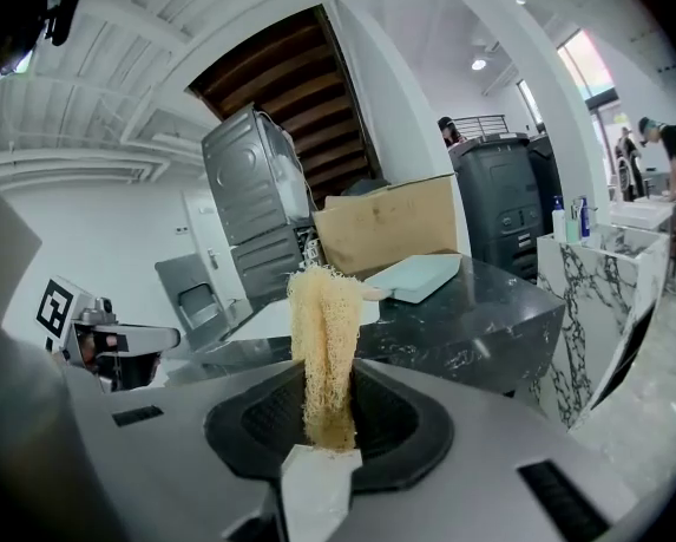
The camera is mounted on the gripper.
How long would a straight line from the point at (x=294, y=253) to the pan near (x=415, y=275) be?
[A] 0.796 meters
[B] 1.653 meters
A
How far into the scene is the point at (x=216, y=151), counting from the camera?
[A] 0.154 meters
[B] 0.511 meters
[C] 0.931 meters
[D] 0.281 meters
C
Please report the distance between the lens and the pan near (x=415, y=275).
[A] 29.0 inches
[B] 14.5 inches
B
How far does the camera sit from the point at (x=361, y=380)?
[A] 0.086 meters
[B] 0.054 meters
A
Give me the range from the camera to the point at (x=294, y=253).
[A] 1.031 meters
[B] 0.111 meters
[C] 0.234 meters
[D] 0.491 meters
A
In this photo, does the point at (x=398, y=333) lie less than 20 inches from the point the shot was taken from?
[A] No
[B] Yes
B
